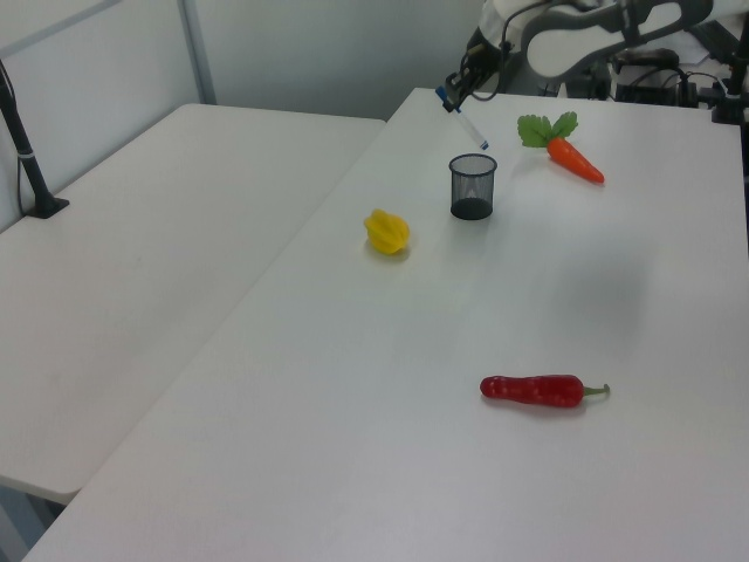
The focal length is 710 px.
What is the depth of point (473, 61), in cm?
118.4
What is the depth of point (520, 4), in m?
1.07
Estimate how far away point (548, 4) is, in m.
1.06
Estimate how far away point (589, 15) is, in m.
0.97
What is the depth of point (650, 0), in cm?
91.7
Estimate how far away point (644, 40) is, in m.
0.95
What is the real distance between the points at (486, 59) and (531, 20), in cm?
10.2
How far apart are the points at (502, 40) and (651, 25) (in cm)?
25.5
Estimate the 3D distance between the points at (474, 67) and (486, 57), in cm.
2.9
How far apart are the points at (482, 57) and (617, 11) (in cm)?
27.0
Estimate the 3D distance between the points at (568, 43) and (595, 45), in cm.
3.6
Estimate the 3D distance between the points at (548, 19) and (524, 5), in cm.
9.1
